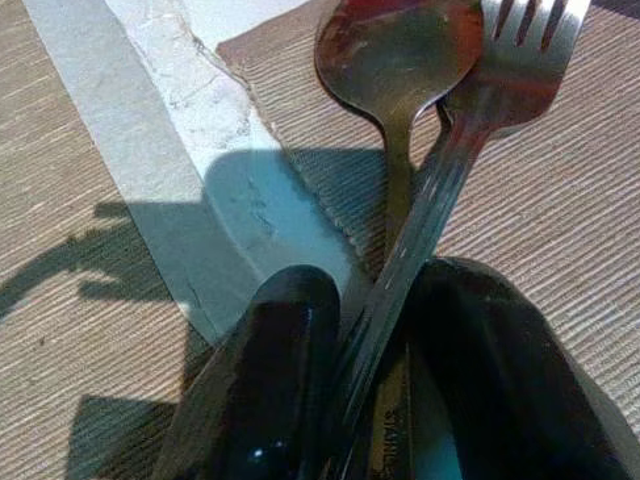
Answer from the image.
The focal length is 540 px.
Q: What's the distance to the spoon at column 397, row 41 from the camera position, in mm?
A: ~135 millimeters
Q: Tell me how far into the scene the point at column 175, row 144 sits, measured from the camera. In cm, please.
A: ~13.0 centimeters
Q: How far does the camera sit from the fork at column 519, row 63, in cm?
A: ~12.7 centimeters
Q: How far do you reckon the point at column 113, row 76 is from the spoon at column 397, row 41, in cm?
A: ~7.6 centimeters
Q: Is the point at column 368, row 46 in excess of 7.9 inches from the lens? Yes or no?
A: No
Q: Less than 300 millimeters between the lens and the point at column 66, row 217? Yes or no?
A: Yes
